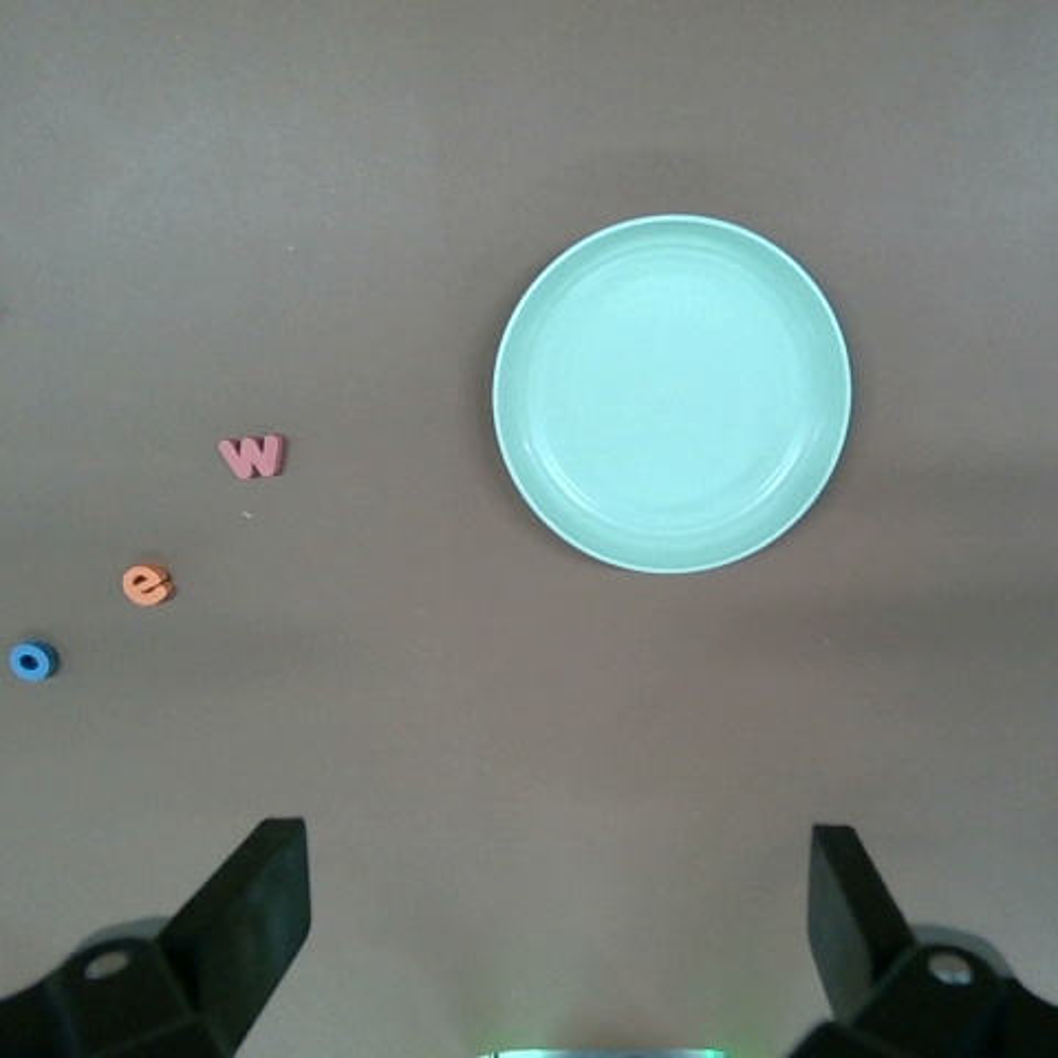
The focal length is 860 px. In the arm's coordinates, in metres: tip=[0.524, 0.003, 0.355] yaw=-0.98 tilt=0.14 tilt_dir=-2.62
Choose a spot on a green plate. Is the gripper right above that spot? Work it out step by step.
Green plate: pixel (673, 395)
Spot straight below the gripper: (603, 484)
Offset right in the image ≈ 0.042 m
Offset up in the image ≈ 0.051 m
Image right, in the arm's axes = (cos(yaw), sin(yaw)) = (cos(-0.98), sin(-0.98)) = (0.557, -0.830)
Image up, in the arm's axes = (-sin(yaw), cos(yaw)) = (0.830, 0.557)
Move = offset right × image right + offset up × image up = 0.042 × (0.557, -0.830) + 0.051 × (0.830, 0.557) = (0.066, -0.006) m
Goal = tip + move = (0.524, 0.003) + (0.066, -0.006) = (0.590, -0.003) m
Length of the move = √(0.066² + (-0.006)²) = 0.066 m
Lined up (within 0.02 m)? 0.066 ≥ 0.02, so no
